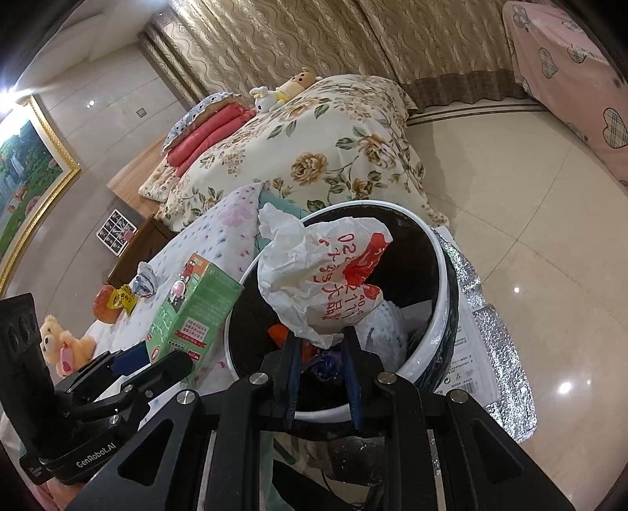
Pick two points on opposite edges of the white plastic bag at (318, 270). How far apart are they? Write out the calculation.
Physical size: about 5.3 cm
Endpoints: (309, 340), (326, 222)
Apparent size = sqrt((326 - 309)^2 + (340 - 222)^2) = 119 px
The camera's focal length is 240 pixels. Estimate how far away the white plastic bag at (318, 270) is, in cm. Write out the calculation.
Depth = focal length * physical size / apparent size = 240 * 5.3 / 119 = 10.7 cm
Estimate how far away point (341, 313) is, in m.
0.107
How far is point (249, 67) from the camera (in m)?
1.418
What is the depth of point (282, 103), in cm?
104.7
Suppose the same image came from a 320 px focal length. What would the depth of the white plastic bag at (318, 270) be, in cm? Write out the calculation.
Depth = focal length * physical size / apparent size = 320 * 5.3 / 119 = 14.3 cm
